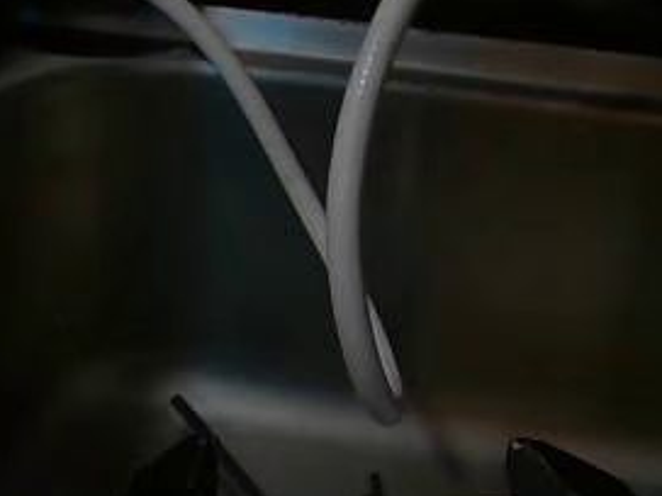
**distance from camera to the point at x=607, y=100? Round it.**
43 cm.

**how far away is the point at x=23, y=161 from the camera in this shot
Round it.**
42 cm.

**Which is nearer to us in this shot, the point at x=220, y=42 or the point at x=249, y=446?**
The point at x=220, y=42.

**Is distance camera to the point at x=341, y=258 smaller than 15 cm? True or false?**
False.

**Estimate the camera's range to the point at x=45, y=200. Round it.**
43 cm.

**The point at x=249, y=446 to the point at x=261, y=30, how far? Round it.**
21 cm.

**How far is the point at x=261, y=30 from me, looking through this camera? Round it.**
44 cm.

